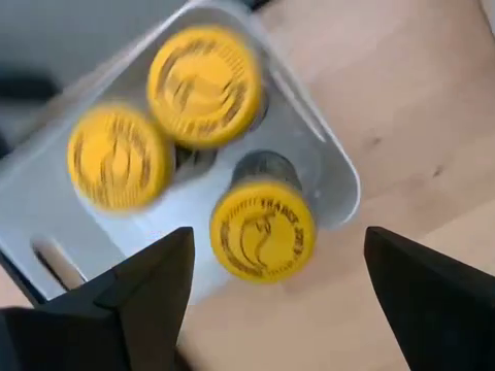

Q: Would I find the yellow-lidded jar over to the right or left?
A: Left.
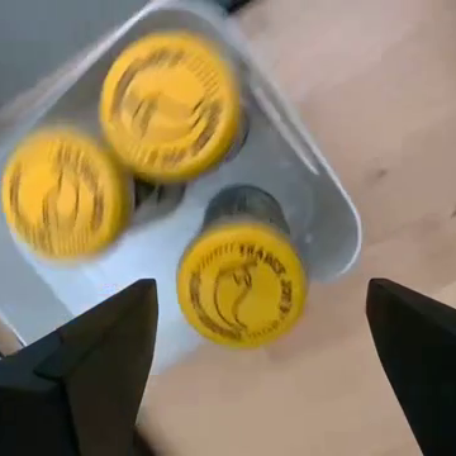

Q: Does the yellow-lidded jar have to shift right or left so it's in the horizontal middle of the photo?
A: Right.
